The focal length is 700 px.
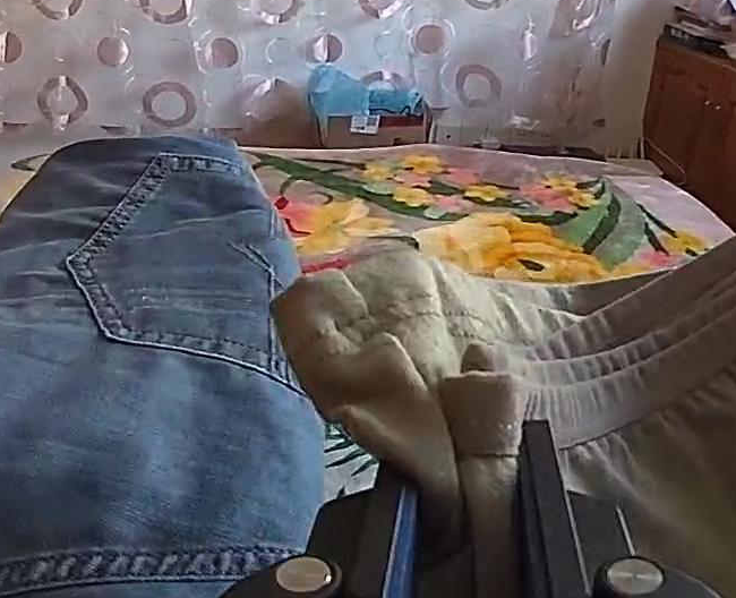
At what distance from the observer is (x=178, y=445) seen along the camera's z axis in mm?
213

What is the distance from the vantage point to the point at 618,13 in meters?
1.976

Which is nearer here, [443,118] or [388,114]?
[388,114]

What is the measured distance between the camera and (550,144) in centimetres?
214.6

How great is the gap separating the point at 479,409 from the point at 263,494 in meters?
0.122

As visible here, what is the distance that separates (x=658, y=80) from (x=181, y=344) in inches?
87.21

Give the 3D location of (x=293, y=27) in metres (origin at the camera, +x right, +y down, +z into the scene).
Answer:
(-0.225, -0.756, 1.870)

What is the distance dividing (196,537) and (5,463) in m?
0.063

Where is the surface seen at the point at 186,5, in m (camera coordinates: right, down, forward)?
(-0.522, -0.795, 1.775)

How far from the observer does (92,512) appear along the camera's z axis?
0.187m

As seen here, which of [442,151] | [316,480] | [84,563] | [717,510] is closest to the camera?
[717,510]

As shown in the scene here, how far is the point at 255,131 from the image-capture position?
1.992 meters

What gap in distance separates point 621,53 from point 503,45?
16.20 inches

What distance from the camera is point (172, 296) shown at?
26.4cm

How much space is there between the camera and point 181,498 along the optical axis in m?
0.200

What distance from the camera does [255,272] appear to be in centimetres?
28.4

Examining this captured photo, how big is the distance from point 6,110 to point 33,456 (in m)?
1.970

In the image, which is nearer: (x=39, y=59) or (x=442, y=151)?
(x=442, y=151)

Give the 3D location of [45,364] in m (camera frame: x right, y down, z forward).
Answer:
(-0.110, 0.022, 0.220)

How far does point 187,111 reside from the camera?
192.2cm

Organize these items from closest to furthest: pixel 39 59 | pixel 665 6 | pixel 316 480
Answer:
pixel 316 480
pixel 39 59
pixel 665 6

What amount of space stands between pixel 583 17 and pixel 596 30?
2.43 inches
